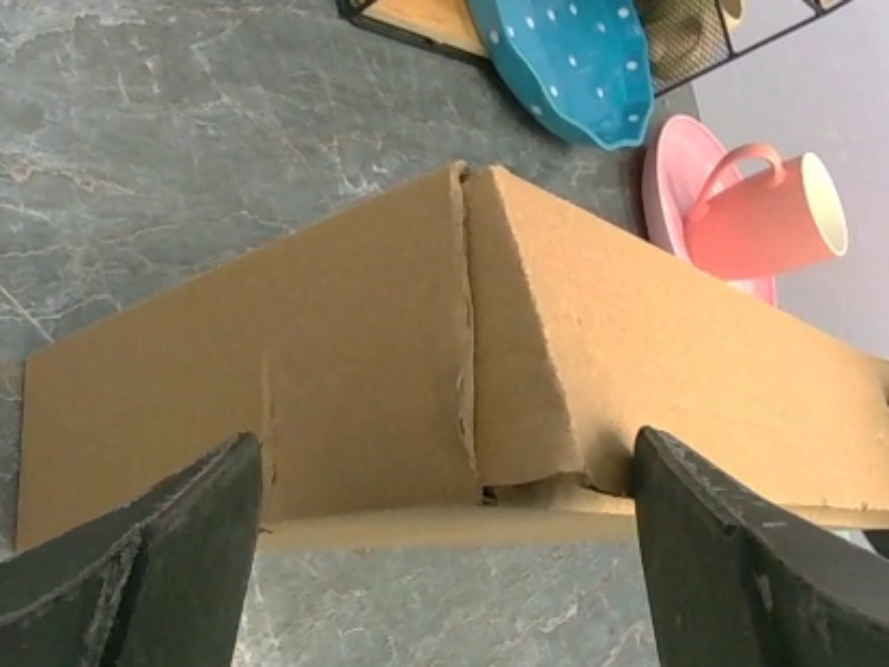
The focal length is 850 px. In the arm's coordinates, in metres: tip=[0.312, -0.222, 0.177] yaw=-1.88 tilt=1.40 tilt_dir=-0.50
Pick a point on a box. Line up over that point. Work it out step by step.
Box: pixel (448, 358)
Going straight down, the gripper lands at: (444, 454)
Gap right in the picture ≈ -0.007 m
Gap up in the picture ≈ 0.013 m
Picture right, in the arm's axes = (cos(yaw), sin(yaw)) = (cos(-1.88), sin(-1.88)) = (-0.304, -0.953)
Picture up, in the arm's axes = (-sin(yaw), cos(yaw)) = (0.953, -0.304)
Move = gap right × picture right + gap up × picture up = -0.007 × (-0.304, -0.953) + 0.013 × (0.953, -0.304) = (0.015, 0.003) m
New position = tip + move = (0.312, -0.222) + (0.015, 0.003) = (0.327, -0.219) m
Distance to move = √(0.015² + 0.003²) = 0.015 m
Lined up before moving (within 0.02 m)? 0.015 < 0.02, so yes
